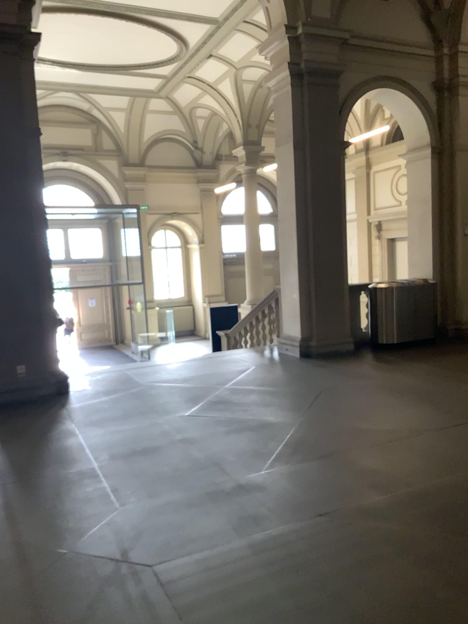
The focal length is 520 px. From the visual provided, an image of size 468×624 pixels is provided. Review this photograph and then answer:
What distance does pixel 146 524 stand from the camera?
3.05m

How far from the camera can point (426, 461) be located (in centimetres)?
373

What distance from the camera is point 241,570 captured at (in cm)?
255

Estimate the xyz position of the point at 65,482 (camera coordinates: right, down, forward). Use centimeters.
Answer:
(-117, 125, 368)

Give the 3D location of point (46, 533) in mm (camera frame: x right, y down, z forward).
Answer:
(-1068, 1309, 2994)

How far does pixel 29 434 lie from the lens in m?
4.79

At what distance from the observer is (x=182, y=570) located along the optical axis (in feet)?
8.46

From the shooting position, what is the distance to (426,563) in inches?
99.7

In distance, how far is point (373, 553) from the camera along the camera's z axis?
8.65ft

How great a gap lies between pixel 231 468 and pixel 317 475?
0.63 m

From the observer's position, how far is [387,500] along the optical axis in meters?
3.18

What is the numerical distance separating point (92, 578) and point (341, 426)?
2591mm

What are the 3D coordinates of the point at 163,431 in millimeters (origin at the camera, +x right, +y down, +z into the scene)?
(-628, 1139, 4719)

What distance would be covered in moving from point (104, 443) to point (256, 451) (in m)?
1.31

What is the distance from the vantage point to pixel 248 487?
11.4 ft
